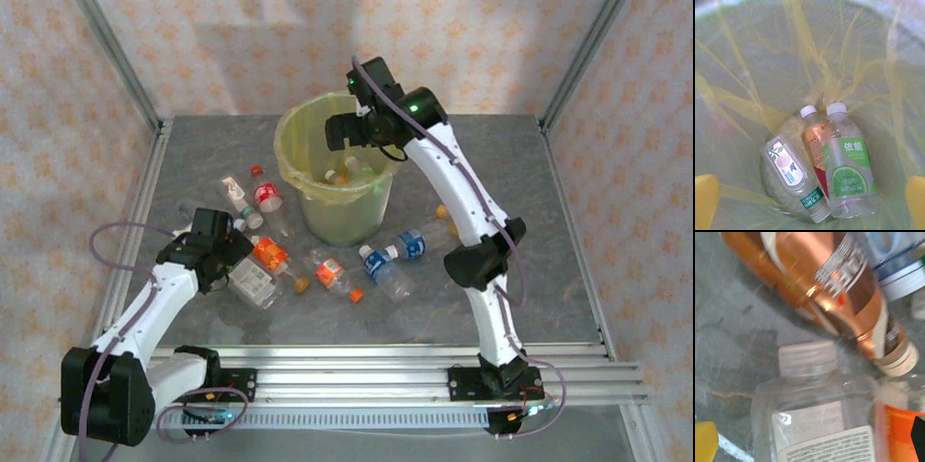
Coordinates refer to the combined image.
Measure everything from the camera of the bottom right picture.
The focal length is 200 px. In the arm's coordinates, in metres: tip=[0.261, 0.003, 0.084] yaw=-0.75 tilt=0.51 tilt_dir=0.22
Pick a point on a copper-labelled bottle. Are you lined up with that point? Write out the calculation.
Copper-labelled bottle: pixel (828, 287)
Spot straight below the gripper: (798, 406)
Error right in the image ~ 0.016 m
Error up in the image ~ 0.071 m
Image right, in the arm's axes = (cos(yaw), sin(yaw)) = (cos(-0.75), sin(-0.75)) = (0.732, -0.682)
Image up, in the arm's axes = (-sin(yaw), cos(yaw)) = (0.682, 0.732)
Move = error right * image right + error up * image up = 0.016 * (0.732, -0.682) + 0.071 * (0.682, 0.732) = (0.060, 0.041) m
New position = tip + move = (0.261, 0.003) + (0.060, 0.041) = (0.321, 0.044) m
Length of the move = sqrt(0.060**2 + 0.041**2) = 0.073 m
Lined up (within 0.02 m)? 0.073 >= 0.02, so no
